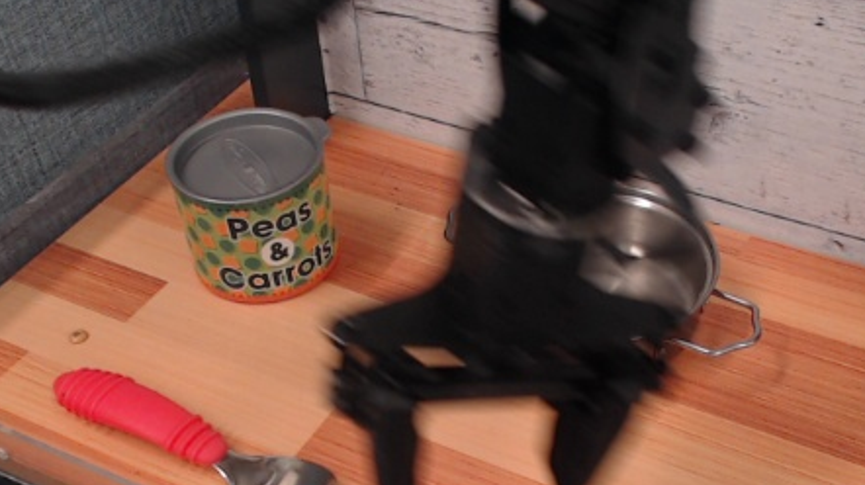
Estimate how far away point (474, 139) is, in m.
0.321
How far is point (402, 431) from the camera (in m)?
0.335
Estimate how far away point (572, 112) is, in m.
0.277
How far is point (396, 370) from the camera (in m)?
0.331
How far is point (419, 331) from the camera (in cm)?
32.3
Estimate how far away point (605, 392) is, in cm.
34.5
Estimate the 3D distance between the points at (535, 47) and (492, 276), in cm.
5.9
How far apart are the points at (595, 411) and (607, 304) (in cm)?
3.2
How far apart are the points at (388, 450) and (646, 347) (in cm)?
8.3
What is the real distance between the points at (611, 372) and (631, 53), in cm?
11.3
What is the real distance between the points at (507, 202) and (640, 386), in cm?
7.9
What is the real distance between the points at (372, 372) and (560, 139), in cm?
9.0
